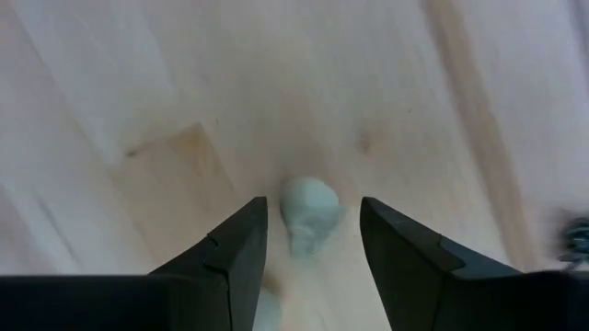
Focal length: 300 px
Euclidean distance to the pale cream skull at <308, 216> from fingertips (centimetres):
0.7
